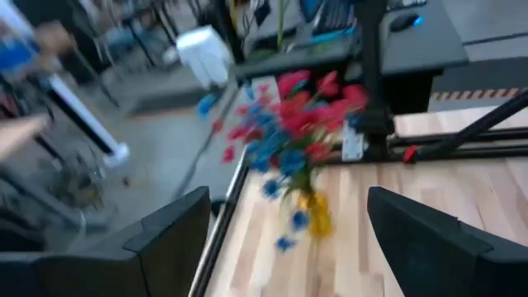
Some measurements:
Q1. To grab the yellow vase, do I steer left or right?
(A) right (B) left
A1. A

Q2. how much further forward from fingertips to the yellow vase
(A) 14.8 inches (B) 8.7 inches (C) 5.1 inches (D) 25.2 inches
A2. A

